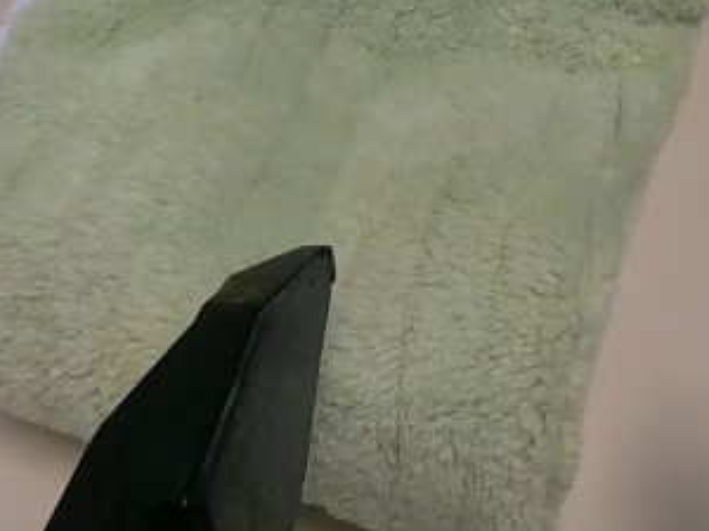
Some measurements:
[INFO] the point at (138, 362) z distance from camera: 16 cm
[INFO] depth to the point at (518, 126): 18 cm
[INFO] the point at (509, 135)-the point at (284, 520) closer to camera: the point at (284, 520)
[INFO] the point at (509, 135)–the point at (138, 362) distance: 8 cm
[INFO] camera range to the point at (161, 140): 17 cm
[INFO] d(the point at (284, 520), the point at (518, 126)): 10 cm
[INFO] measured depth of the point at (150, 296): 16 cm
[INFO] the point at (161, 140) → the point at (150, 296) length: 3 cm
